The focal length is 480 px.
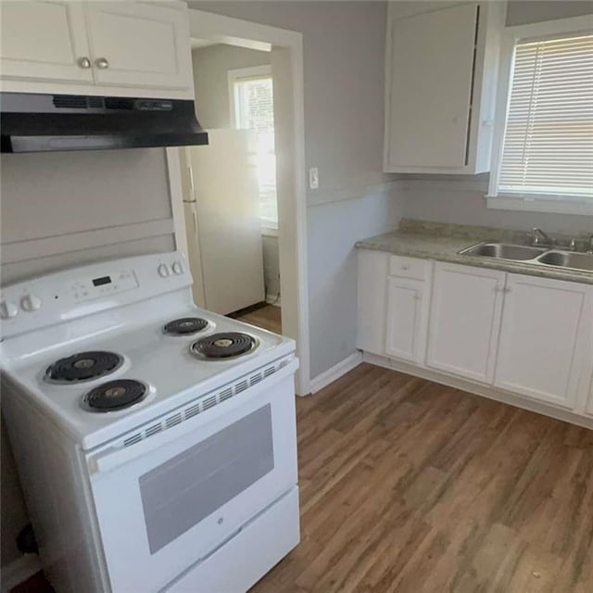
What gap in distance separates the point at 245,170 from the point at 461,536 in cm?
316

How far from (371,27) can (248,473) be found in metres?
2.63

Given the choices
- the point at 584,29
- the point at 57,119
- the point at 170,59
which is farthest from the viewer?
the point at 584,29

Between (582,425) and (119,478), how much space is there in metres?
2.49

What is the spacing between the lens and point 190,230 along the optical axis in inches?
152

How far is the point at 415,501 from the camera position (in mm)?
2139

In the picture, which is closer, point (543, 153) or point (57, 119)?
point (57, 119)

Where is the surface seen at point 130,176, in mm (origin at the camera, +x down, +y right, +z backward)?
(-468, -648, -1855)

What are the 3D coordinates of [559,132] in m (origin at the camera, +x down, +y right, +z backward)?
(-0.97, 1.55, -2.80)

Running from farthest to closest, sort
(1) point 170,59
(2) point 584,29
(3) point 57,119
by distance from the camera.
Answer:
(2) point 584,29, (1) point 170,59, (3) point 57,119

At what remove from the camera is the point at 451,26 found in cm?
272

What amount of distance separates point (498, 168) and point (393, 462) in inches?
76.9

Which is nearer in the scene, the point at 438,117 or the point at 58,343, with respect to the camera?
the point at 58,343

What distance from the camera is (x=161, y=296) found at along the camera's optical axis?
191 cm

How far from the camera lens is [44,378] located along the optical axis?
1.44m

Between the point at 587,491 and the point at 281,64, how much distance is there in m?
2.53

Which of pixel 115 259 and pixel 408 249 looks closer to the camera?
pixel 115 259

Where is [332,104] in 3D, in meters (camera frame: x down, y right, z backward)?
(-1.11, 0.21, -2.74)

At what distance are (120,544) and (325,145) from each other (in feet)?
7.34

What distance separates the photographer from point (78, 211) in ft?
5.67

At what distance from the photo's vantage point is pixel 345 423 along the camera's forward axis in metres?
2.73

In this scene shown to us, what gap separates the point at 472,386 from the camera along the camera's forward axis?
3.00 meters

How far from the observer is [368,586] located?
1748mm
